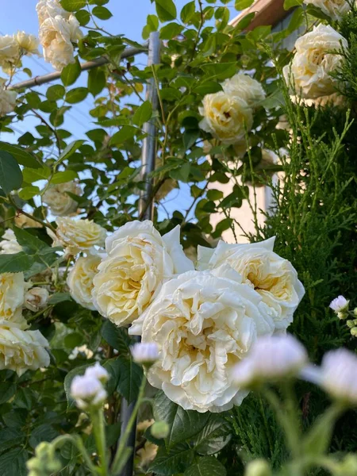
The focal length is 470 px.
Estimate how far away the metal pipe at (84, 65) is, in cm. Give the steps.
Opposite edges: (12, 89), (148, 46)
Physical span ≈ 33.0 cm
Span in pixels = sqrt((148 - 12)^2 + (89 - 46)^2) = 143 px
Depth = focal length * physical span / span in pixels = 470 * 33.0 / 143 = 108.5 cm
